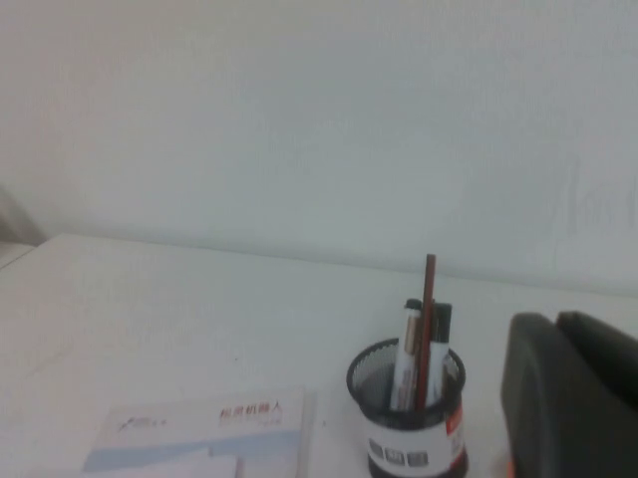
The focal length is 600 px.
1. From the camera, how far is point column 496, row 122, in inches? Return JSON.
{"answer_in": 24.8}
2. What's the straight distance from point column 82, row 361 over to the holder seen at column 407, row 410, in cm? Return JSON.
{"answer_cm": 44.6}
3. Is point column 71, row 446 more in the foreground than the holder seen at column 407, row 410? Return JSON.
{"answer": false}
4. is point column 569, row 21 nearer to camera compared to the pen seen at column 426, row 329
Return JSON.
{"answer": false}
